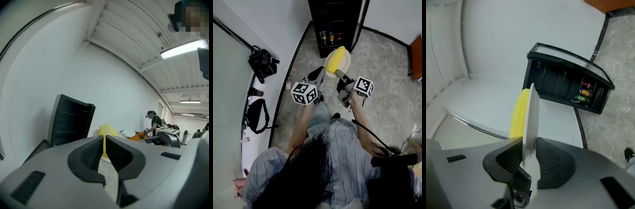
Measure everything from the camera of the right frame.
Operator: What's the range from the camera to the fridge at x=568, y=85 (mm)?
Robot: 859
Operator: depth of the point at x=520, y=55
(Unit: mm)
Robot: 1031
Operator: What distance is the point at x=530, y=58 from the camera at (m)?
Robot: 0.572
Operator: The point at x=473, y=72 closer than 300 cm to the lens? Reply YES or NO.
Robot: YES.
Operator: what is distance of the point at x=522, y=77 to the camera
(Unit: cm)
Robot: 129.8
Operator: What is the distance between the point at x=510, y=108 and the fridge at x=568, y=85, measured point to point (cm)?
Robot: 91.9
